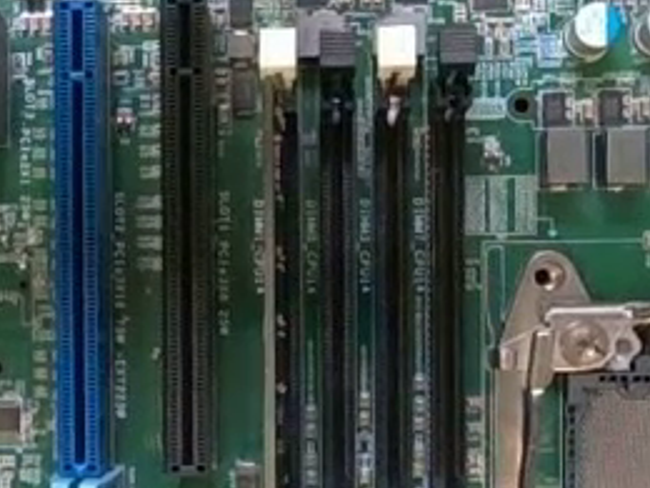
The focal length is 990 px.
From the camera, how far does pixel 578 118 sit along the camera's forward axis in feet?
0.637

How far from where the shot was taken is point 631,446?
7.44 inches

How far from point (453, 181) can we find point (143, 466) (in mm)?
81

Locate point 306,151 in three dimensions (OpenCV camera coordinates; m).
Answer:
(-0.004, -0.017, 0.191)

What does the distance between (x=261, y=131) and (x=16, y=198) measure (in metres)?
0.050

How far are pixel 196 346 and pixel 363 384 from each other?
3.3cm

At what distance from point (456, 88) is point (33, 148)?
0.268 feet

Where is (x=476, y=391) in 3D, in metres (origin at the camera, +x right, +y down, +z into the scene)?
(0.028, 0.028, 0.190)

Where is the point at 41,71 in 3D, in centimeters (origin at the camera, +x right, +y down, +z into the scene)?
(-5.7, -3.4, 19.4)

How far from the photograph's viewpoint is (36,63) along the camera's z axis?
19.4cm

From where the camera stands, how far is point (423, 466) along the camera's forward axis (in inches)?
7.38

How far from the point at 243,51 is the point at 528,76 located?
5.4 centimetres

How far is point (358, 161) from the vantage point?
7.51 inches

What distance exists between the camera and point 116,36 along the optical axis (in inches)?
7.66

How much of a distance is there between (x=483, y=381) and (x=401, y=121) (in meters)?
0.051

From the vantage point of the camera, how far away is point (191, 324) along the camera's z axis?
0.187 m

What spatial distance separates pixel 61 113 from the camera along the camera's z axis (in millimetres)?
185

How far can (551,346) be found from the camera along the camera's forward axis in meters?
0.188
